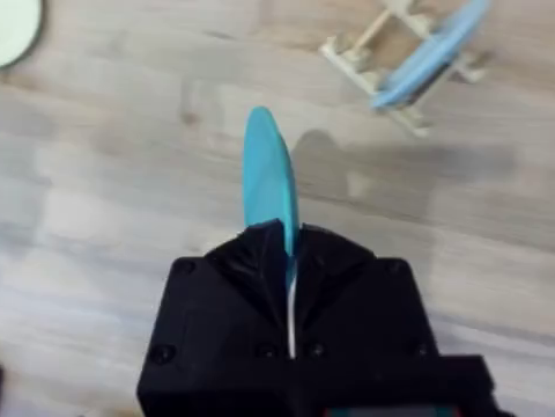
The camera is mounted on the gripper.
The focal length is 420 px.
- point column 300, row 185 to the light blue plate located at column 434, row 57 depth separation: 5 inches
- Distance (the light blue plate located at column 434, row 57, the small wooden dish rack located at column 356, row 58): 4 inches
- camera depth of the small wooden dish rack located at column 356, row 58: 15 inches
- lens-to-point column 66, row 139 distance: 17 inches
